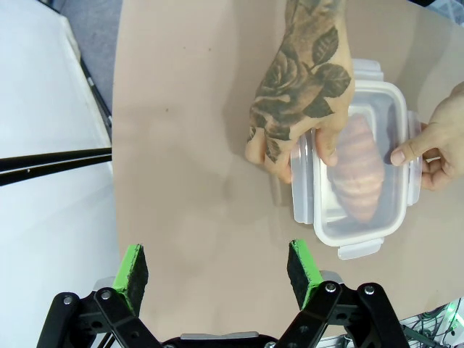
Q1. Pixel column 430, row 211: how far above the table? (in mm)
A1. 0 millimeters

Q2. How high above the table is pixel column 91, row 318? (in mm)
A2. 262 millimeters

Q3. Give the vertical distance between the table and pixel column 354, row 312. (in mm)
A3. 257 millimeters

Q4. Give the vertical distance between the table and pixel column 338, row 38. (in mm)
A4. 140 millimeters

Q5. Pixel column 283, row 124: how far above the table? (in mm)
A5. 100 millimeters

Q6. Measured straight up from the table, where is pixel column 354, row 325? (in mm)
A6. 258 millimeters

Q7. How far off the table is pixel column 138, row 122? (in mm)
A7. 0 millimeters

